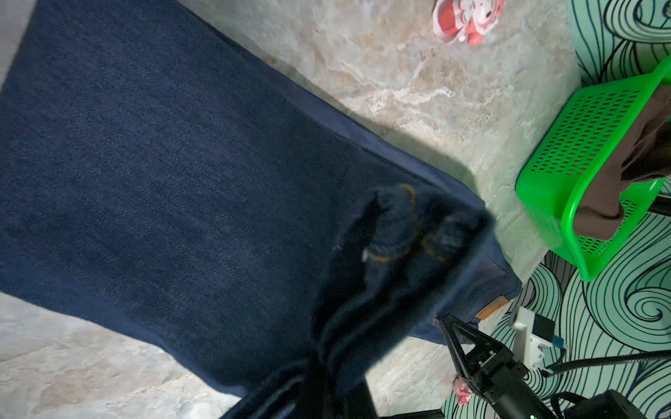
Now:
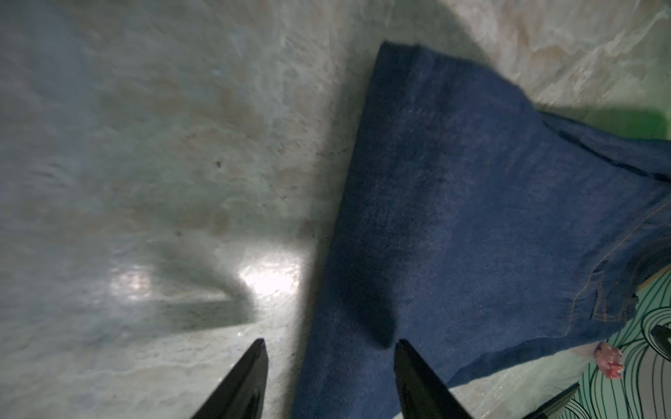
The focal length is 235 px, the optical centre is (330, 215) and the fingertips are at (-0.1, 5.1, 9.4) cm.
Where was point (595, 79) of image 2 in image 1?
[389, 111]
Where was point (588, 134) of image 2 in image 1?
[377, 143]
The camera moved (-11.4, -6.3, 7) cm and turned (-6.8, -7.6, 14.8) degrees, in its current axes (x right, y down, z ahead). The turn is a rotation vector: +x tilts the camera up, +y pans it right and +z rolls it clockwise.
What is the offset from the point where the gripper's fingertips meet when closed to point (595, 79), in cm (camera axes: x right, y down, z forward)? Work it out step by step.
Match in image 1: (389, 111)
Lens distortion: small
With the camera's turn undone = (389, 111) rotated by (6.8, 7.6, -14.8) degrees = (392, 54)
Disparity in x = 392 - 595 = -203 px
Pixels from centre = 392 - 330 = 62 px
Depth = (focal length · move right - pixels from centre · move ahead) / disparity = (235 · (-11.4) - 62 · 7) / (-203) = (-2679 - 434) / (-203) = -3113 / (-203) = 15.3 cm
Right of the camera ≈ 17.3 cm
Down from the camera ≈ -8.3 cm
From the fingertips = (right, down, depth) - fingertips = (17.3, -8.3, 15.3) - (-0.1, 5.1, 9.4) = (17.4, -13.4, 5.9) cm
Between the fingers? no
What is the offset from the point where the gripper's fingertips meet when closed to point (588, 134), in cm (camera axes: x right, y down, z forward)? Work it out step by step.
Match in image 1: (377, 143)
Lens distortion: small
With the camera's turn undone = (377, 143) rotated by (6.8, 7.6, -14.8) degrees = (388, 94)
Disparity in x = 388 - 588 = -200 px
Pixels from centre = 388 - 330 = 58 px
Depth = (focal length · move right - pixels from centre · move ahead) / disparity = (235 · (-11.4) - 58 · 7) / (-200) = (-2679 - 406) / (-200) = -3085 / (-200) = 15.4 cm
Right of the camera ≈ 16.9 cm
Down from the camera ≈ -5.0 cm
From the fingertips = (right, down, depth) - fingertips = (16.9, -5.0, 15.4) - (-0.1, 5.1, 9.4) = (17.0, -10.1, 6.0) cm
Between the fingers? no
